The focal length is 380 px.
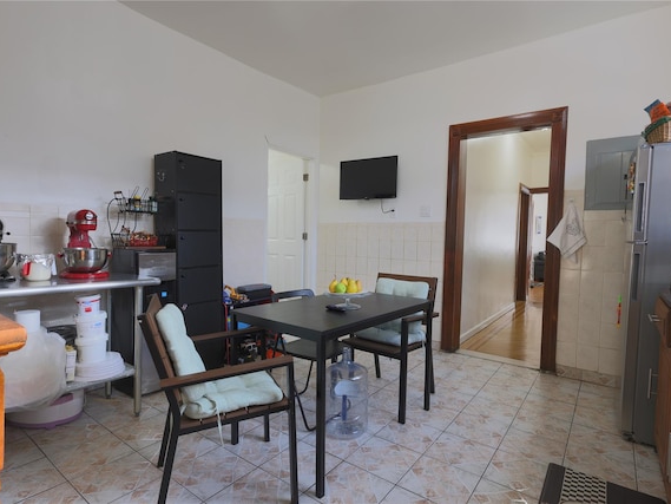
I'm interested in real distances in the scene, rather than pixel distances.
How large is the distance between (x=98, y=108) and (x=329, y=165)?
2.56 m

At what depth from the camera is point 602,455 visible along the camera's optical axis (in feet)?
6.84

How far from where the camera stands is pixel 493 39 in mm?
3326

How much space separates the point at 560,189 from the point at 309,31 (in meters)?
2.53

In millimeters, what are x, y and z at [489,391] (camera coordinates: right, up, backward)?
(1191, -1071, -2934)

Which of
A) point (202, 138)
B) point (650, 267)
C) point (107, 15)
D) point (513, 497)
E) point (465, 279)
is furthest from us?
point (465, 279)

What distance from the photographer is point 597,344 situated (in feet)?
10.3

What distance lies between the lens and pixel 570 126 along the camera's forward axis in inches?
126

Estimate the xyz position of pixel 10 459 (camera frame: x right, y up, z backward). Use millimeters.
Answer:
(-1708, -1089, -2020)

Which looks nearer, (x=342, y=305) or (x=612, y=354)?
(x=342, y=305)

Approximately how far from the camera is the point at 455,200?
12.6 ft

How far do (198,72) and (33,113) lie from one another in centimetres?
142

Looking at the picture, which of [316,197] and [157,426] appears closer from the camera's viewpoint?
[157,426]

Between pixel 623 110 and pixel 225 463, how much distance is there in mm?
3736

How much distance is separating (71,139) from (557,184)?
3.83 meters

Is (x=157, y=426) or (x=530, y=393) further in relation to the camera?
(x=530, y=393)

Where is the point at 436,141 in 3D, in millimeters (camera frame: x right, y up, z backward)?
(1049, 1147, -3939)

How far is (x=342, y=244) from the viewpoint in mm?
4671

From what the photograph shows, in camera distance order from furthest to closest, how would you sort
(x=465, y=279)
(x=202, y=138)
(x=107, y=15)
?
(x=465, y=279) → (x=202, y=138) → (x=107, y=15)

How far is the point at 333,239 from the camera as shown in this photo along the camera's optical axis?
4766 mm

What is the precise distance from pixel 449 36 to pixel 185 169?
2.49m

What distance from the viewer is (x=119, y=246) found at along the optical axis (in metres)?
2.88

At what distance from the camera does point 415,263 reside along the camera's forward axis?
410cm
